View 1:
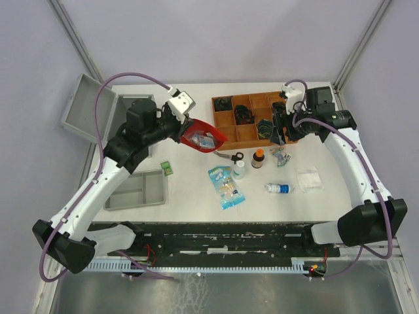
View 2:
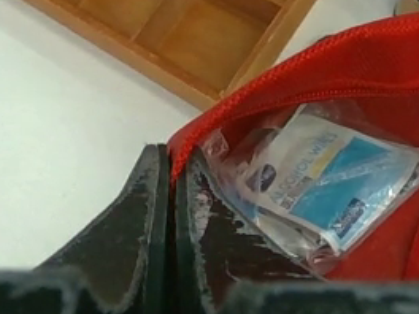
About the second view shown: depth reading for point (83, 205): 471 mm
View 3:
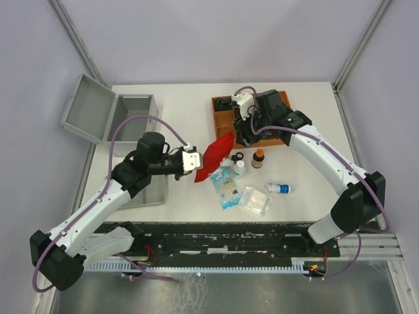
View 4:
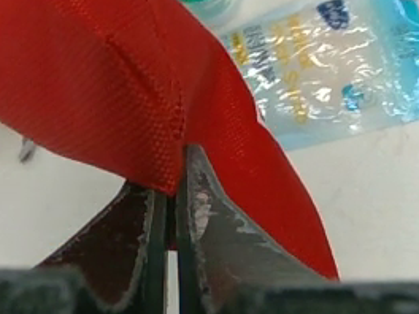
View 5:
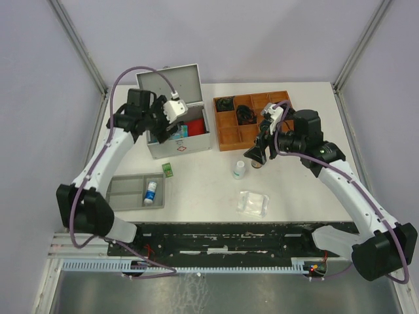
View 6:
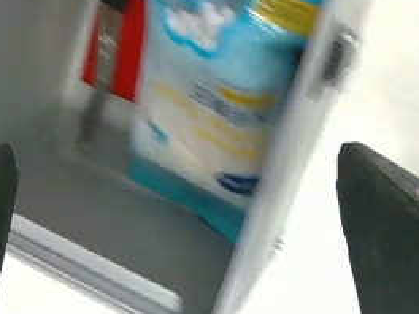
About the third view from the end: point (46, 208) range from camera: 393 mm
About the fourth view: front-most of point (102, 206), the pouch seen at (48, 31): The pouch seen at (48, 31)
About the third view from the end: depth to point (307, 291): 35 mm
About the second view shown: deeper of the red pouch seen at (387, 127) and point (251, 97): The red pouch seen at (387, 127)
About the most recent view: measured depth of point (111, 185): 367 mm
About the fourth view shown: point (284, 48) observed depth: 360 mm
